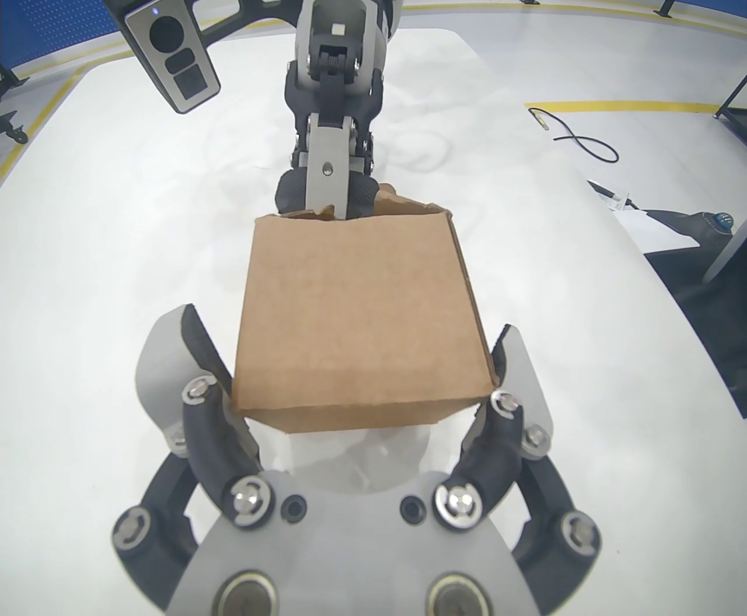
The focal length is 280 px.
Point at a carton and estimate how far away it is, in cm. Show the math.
Position in the image: (356, 315)
Opposite edges: (240, 325), (480, 320)
Size in pixels = sqrt((480 - 240)^2 + (325 - 320)^2) = 240 px
Physical size: about 8.2 cm
Depth = focal length * physical size / size in pixels = 280 * 8.2 / 240 = 9.6 cm
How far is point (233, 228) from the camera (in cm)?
22.4
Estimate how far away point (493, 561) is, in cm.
4.9
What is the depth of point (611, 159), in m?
1.151
